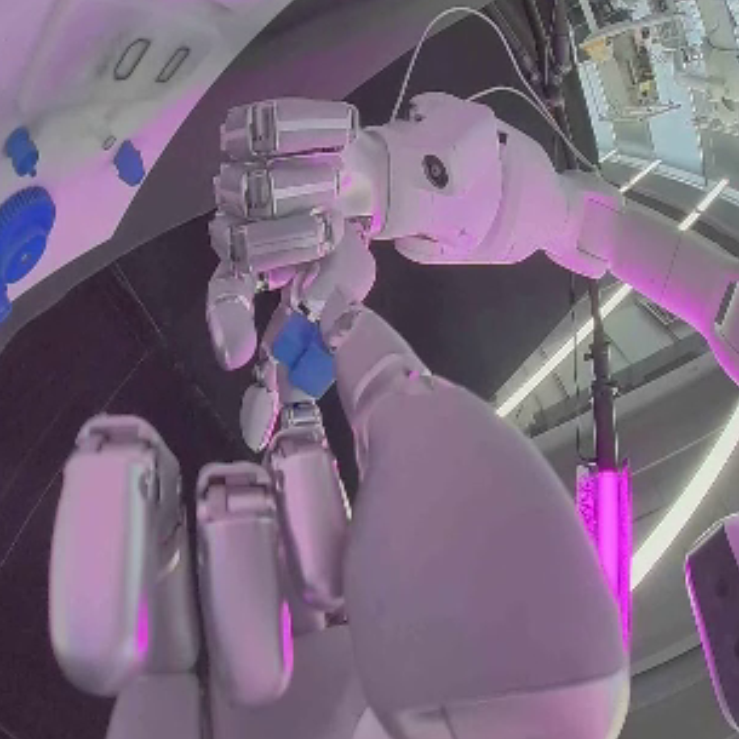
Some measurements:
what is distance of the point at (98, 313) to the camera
65.9 cm.
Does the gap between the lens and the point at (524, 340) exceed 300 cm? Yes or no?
No.
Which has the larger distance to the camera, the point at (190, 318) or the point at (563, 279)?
The point at (563, 279).
